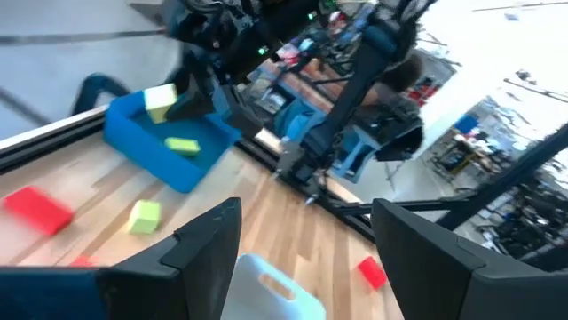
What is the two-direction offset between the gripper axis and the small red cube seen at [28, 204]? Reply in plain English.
In the tool frame, pointing the fingers straight at the small red cube seen at [28, 204] calls for a shift of 30.1 centimetres left and 9.8 centimetres down.
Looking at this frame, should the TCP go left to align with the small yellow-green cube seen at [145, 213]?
yes
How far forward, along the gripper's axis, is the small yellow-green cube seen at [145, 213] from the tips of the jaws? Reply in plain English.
Projected onto the approach axis, the distance from the fingertips to the small yellow-green cube seen at [145, 213] comes to 24.0 centimetres.
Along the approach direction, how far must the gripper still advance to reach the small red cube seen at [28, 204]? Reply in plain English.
Along the tool axis, the small red cube seen at [28, 204] sits beyond the tool tip by 18.8 centimetres.
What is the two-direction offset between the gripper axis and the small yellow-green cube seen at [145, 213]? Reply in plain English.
Aligning the claw with the small yellow-green cube seen at [145, 213] in the tool frame takes 20.0 centimetres left and 14.0 centimetres down.
